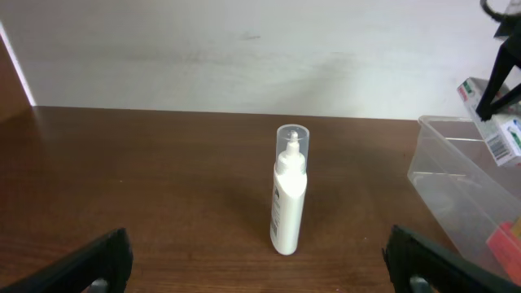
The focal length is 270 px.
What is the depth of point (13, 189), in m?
0.369
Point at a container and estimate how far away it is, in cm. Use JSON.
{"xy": [469, 190], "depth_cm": 28.3}
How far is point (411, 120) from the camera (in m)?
0.624
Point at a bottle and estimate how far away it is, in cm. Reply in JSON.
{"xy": [290, 177], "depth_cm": 24.5}
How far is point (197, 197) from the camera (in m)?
0.366
